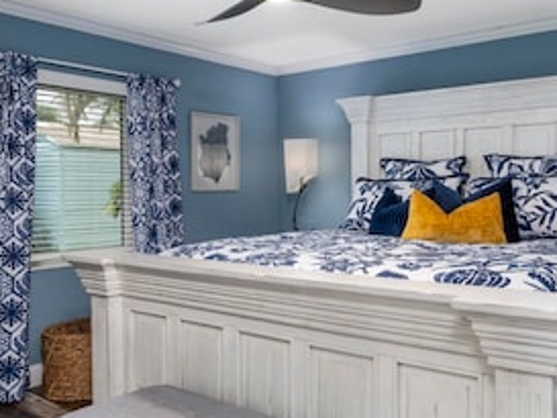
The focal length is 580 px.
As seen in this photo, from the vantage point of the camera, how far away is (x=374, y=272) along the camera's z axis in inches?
79.1

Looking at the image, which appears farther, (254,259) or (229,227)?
(229,227)

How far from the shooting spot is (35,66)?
3682 mm

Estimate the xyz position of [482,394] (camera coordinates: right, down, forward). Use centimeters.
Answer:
(56, 51, 152)

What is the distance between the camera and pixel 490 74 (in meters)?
3.91

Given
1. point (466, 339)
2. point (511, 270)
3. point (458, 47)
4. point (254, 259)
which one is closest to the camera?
point (466, 339)

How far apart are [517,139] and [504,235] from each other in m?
1.06

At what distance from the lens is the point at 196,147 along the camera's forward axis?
4647mm

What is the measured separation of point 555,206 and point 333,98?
2350mm

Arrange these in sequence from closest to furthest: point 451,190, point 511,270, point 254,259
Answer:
point 511,270
point 254,259
point 451,190

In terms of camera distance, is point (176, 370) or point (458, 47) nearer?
point (176, 370)

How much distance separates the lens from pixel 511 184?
3130 millimetres

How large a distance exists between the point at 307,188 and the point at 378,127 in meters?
0.97

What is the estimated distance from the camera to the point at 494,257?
2231mm

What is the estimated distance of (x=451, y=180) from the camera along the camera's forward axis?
371 cm

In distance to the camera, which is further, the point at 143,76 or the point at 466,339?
the point at 143,76

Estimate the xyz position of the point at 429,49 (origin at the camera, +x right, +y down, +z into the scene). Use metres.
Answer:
(1.15, -1.20, 4.24)

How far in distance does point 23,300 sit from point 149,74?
1772mm

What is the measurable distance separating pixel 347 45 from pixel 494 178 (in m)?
1.69

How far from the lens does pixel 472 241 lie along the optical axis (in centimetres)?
284

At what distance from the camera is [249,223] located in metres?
5.13

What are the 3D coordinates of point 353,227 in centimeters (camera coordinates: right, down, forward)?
(52, 12, 382)

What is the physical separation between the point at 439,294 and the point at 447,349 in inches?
6.8
